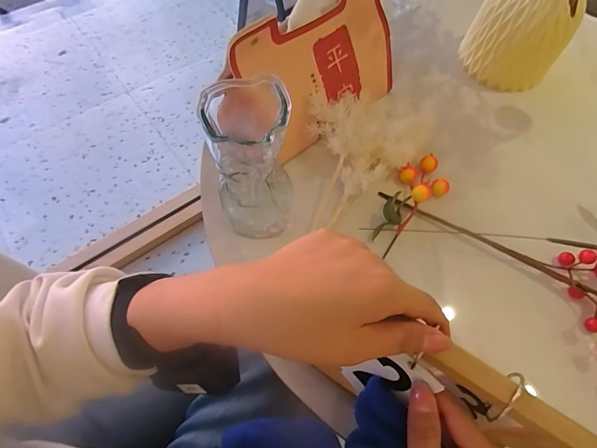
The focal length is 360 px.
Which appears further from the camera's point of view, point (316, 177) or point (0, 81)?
point (0, 81)

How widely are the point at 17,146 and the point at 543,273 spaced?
1.61m

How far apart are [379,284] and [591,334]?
0.940 ft

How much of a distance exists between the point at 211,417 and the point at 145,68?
1514 mm

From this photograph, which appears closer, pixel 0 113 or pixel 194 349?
pixel 194 349

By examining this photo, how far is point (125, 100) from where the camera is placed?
1402 millimetres

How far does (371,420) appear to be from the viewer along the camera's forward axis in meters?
0.24

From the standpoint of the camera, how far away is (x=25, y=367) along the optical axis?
0.25 m

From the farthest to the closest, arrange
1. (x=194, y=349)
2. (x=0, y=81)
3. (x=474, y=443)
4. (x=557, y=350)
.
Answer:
(x=0, y=81) > (x=557, y=350) > (x=194, y=349) > (x=474, y=443)

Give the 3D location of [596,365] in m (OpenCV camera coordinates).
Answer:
(0.269, 0.128, 0.327)

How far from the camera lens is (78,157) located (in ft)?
4.22

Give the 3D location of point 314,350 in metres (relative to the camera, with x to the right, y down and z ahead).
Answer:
(0.008, 0.065, 0.186)

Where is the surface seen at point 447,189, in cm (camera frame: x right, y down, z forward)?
(16.1, -3.8, 39.3)

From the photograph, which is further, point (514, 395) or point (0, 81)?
point (0, 81)

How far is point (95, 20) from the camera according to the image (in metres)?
1.63

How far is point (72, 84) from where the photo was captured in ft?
4.82

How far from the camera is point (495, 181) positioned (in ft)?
1.38

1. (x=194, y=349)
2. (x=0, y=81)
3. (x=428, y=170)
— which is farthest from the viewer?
(x=0, y=81)

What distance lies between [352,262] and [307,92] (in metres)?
0.24

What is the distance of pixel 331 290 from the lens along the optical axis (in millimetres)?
189

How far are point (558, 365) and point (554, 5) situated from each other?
37.8cm

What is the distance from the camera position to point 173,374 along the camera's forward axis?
256 millimetres

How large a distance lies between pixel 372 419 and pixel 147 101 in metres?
1.44
